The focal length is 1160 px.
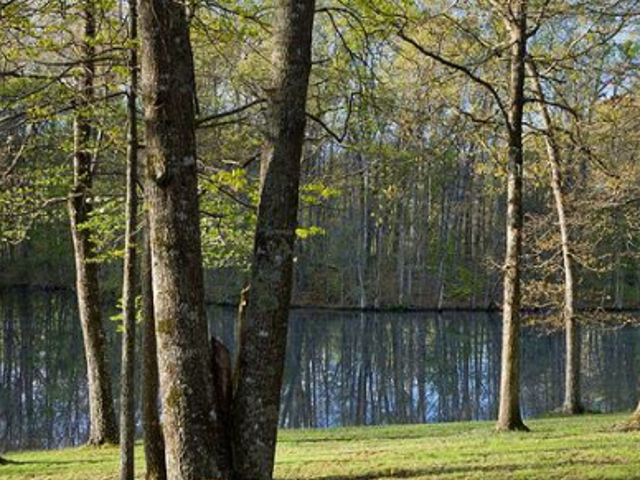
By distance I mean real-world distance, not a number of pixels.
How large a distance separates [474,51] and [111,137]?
409 inches

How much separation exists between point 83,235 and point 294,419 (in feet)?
35.0

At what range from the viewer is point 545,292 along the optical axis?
68.6 ft

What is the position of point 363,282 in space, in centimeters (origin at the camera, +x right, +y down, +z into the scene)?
(211, 207, 5599)

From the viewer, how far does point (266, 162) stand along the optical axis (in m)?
7.97

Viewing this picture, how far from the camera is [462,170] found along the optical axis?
190ft

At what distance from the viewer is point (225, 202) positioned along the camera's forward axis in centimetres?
1528

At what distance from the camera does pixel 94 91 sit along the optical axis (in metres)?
13.4

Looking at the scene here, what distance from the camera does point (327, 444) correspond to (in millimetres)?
17224

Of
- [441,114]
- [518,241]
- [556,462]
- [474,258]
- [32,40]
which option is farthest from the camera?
[474,258]

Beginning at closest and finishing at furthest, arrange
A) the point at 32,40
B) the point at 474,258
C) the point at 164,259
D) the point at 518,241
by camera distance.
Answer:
the point at 164,259
the point at 32,40
the point at 518,241
the point at 474,258

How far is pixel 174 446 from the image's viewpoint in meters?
7.57

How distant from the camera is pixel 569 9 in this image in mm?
6965

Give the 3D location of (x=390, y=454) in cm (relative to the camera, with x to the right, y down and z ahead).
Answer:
(86, 265, 1425)

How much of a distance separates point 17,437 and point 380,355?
55.8 ft

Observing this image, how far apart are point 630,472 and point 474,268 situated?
46.6m

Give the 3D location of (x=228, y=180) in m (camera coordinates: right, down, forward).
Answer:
(-0.81, -0.53, 10.63)

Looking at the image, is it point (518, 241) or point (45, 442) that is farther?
point (45, 442)

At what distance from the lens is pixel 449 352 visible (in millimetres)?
38851

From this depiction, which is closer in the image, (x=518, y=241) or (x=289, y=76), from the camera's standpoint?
(x=289, y=76)

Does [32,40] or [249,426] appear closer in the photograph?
[249,426]

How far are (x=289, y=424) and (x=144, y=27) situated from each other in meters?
18.6

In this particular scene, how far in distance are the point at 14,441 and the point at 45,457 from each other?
623 cm
